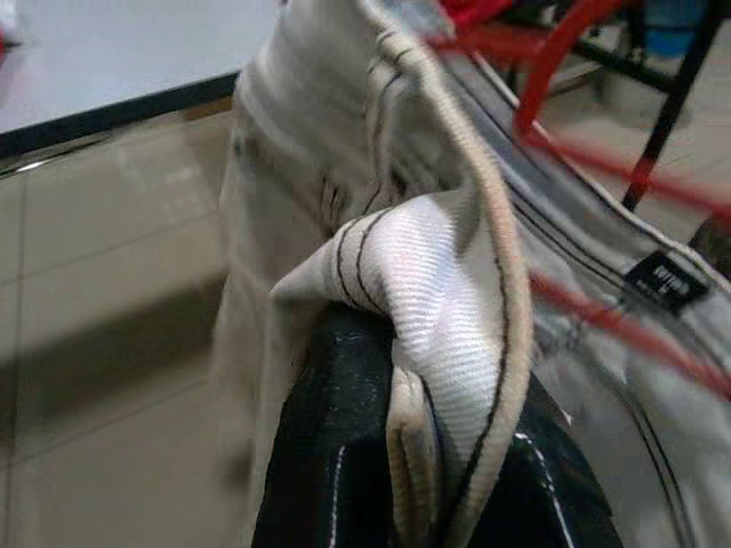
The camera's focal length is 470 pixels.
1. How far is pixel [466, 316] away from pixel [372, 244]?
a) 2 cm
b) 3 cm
a
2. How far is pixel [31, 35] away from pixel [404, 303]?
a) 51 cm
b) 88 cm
a
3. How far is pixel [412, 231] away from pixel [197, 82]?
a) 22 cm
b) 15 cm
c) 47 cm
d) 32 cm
d
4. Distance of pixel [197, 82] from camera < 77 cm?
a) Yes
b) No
a
